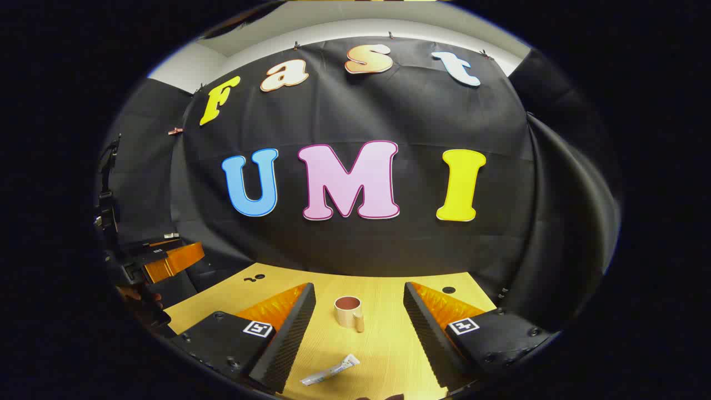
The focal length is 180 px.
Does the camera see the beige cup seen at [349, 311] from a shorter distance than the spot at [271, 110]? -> Yes.
